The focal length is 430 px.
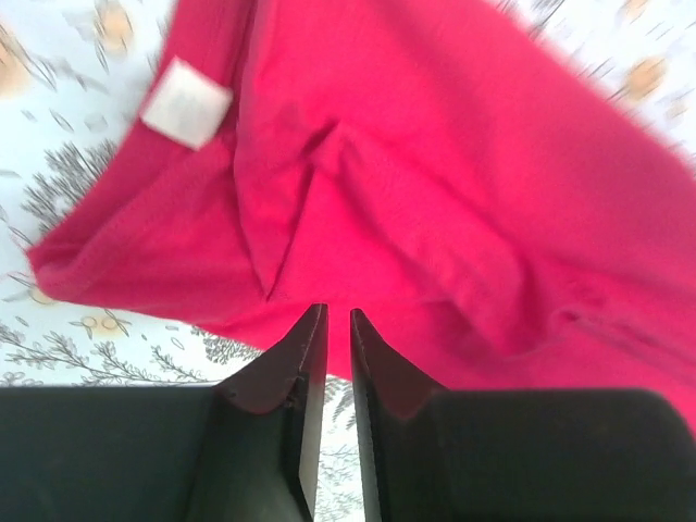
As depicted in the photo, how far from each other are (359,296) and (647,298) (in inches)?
6.73

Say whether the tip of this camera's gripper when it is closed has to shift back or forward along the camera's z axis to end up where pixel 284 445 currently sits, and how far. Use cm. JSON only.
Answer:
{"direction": "back", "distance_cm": 9.1}

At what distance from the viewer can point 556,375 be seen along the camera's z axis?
0.852 feet

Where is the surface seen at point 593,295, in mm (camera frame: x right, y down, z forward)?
(137, 16, 229)

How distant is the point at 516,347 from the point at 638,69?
5.77 inches

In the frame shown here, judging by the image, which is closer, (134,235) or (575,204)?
(134,235)

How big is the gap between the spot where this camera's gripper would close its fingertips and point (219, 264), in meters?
0.069

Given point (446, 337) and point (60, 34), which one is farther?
point (446, 337)

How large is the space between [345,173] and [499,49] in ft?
0.254

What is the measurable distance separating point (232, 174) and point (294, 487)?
5.17 inches

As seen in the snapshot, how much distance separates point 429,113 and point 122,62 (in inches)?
4.78

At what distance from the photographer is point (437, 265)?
0.633 feet

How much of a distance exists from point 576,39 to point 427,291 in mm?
132

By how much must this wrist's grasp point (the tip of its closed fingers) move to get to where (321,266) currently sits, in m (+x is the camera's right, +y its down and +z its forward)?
(-0.007, -0.017, 0.043)

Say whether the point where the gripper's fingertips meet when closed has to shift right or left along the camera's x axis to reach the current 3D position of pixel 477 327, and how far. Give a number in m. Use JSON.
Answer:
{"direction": "right", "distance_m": 0.070}

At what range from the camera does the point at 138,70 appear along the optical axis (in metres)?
0.161

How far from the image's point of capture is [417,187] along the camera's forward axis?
18.0cm

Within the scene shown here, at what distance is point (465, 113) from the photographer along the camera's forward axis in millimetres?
177

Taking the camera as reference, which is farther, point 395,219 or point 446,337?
point 446,337

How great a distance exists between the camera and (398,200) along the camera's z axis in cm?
17.8

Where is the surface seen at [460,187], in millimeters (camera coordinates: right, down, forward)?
(55, -35, 194)

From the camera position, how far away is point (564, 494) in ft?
0.094

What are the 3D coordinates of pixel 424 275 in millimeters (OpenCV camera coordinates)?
(40, 5, 199)

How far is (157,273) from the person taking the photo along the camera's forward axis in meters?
0.186

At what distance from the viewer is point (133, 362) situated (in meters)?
0.216
